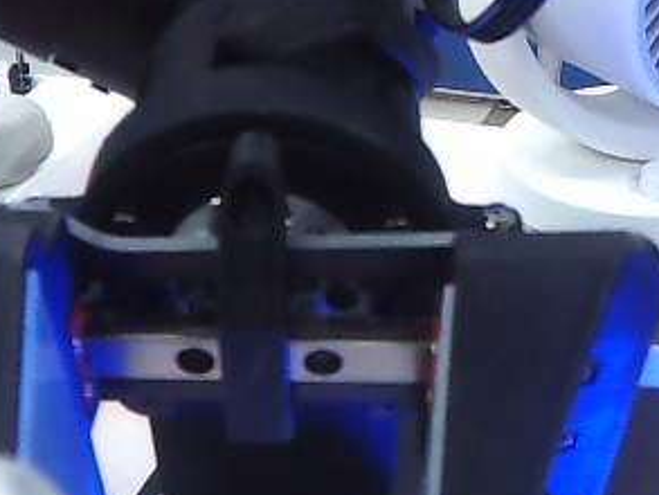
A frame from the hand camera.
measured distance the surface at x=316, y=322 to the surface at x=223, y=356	1.5 cm
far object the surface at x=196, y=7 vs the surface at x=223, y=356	the surface at x=196, y=7
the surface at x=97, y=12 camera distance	19.9 cm
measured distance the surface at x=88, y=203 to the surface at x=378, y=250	4.7 cm
